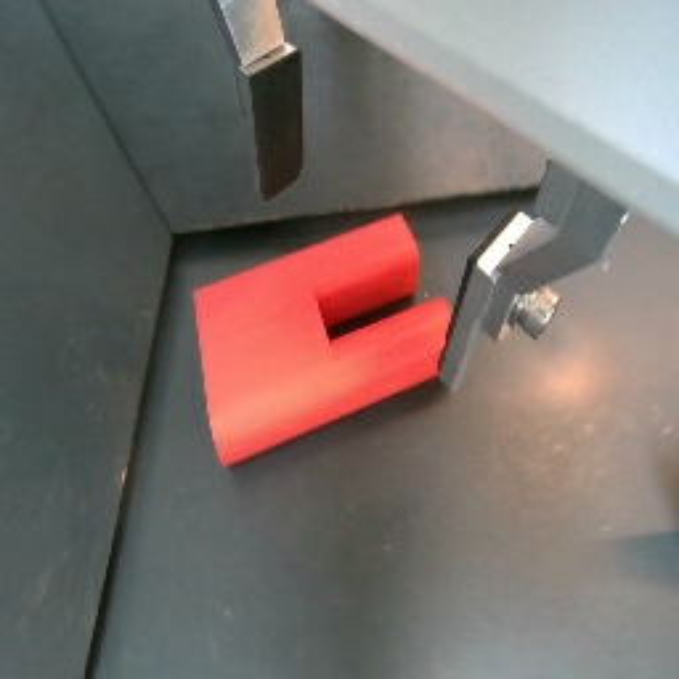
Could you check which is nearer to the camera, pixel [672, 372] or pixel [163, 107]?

pixel [672, 372]

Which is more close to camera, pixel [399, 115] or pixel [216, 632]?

pixel [216, 632]

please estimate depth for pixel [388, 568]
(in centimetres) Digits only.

14.7

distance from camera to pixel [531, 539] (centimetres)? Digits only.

14.8

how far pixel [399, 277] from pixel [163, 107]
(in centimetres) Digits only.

14.2

